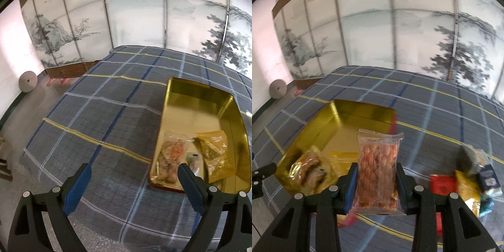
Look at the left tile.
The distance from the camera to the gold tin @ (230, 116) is 20.7 centimeters.
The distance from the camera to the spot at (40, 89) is 181.1 centimeters.
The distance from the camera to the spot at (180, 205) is 13.8 centimeters.
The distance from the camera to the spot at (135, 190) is 16.4 centimeters.
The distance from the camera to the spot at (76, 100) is 31.3 centimeters.
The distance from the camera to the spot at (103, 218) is 13.9 centimeters.
